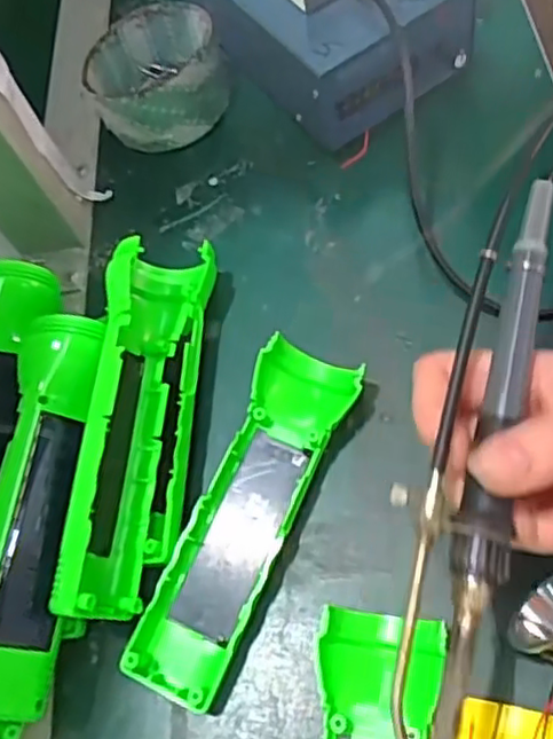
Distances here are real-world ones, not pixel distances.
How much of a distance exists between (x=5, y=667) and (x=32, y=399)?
0.349 ft

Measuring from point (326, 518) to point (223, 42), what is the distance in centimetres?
32.4

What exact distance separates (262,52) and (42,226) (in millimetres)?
168

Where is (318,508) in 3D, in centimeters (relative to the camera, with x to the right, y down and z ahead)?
(2.0, 6.5, 35.7)

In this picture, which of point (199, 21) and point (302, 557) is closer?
point (302, 557)

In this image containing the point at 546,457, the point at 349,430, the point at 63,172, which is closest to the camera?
the point at 546,457

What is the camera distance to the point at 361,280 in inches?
15.79

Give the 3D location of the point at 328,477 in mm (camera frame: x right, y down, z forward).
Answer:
(25, 51, 363)

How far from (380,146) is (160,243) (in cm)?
14.7

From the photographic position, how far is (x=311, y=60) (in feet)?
1.272

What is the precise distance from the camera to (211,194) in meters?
0.448

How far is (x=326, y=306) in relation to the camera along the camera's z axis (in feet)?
1.316

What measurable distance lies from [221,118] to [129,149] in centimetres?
6.3

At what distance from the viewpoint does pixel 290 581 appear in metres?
0.344

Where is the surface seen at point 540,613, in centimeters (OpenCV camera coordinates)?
(11.0, 10.1, 31.3)

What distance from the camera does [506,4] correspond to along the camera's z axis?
0.472m

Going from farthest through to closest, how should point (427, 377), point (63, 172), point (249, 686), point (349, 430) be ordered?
point (63, 172)
point (349, 430)
point (249, 686)
point (427, 377)

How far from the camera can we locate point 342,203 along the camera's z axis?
0.432m

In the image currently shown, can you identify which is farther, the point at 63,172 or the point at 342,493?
the point at 63,172

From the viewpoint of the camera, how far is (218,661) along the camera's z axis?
334mm

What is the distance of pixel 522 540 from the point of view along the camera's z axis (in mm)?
260

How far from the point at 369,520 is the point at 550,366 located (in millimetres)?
122

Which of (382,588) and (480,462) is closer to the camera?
(480,462)
